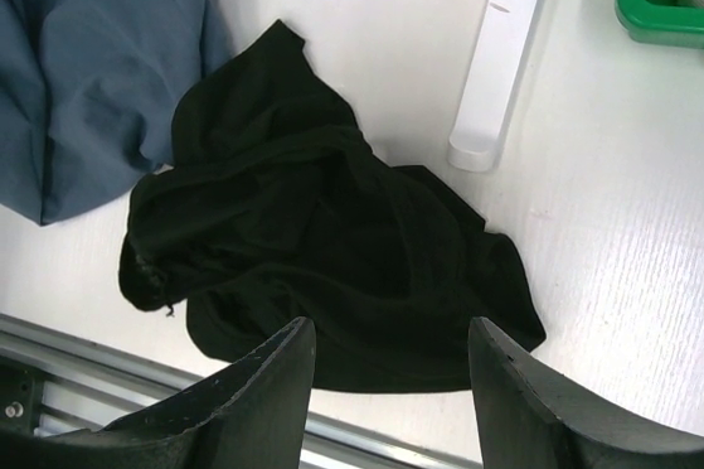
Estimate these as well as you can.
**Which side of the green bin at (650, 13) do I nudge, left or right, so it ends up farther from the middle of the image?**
Left.

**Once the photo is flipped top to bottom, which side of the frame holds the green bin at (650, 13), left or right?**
Right.

